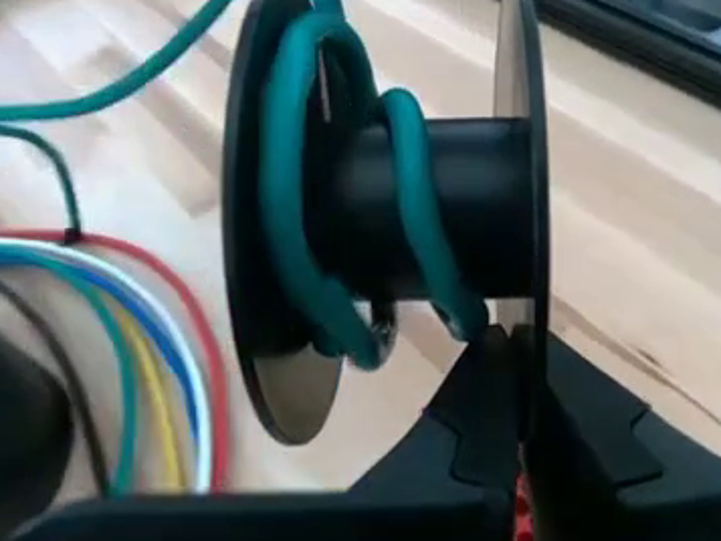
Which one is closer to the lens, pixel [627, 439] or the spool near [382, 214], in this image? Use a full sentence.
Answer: Between pixel [627, 439] and the spool near [382, 214], the lens is nearest to pixel [627, 439].
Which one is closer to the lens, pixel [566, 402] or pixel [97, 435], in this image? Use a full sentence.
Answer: Between pixel [566, 402] and pixel [97, 435], the lens is nearest to pixel [566, 402].
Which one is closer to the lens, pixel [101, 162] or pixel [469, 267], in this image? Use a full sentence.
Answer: Between pixel [101, 162] and pixel [469, 267], the lens is nearest to pixel [469, 267].
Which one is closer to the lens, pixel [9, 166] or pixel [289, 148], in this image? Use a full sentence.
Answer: Between pixel [9, 166] and pixel [289, 148], the lens is nearest to pixel [289, 148].
